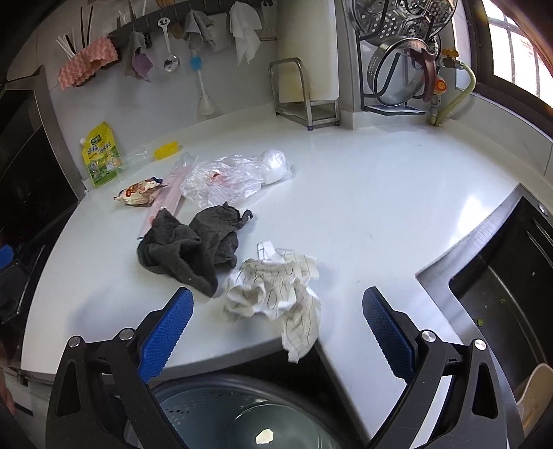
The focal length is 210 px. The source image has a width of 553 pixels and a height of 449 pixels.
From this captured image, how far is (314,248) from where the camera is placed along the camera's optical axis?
18.8 centimetres

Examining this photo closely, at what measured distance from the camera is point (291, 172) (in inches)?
11.29

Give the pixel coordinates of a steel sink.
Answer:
(501,276)

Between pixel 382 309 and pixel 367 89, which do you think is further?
pixel 367 89

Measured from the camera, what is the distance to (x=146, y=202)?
293 millimetres

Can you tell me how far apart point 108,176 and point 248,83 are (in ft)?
1.63

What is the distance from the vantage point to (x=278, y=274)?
12.3cm

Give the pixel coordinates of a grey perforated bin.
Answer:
[221, 418]

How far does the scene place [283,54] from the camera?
39.6 centimetres

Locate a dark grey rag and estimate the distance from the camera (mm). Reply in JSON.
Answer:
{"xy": [194, 245], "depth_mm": 171}

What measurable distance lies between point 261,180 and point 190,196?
0.09 metres

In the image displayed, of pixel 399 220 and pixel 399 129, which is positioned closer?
pixel 399 220

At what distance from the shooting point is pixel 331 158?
1.014ft

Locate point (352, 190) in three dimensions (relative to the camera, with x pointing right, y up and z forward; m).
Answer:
(0.090, 0.055, 0.242)

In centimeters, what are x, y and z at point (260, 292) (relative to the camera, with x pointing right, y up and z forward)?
(-1.0, -3.3, 12.2)

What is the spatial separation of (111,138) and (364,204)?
0.66 meters

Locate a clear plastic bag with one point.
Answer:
(235, 176)

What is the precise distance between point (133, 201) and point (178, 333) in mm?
305

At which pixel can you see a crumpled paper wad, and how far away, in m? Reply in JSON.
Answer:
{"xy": [273, 294], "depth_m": 0.120}

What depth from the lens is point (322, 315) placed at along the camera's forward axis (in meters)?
0.14

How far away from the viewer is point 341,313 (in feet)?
0.46

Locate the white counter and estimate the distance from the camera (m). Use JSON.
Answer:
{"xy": [363, 193], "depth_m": 0.234}
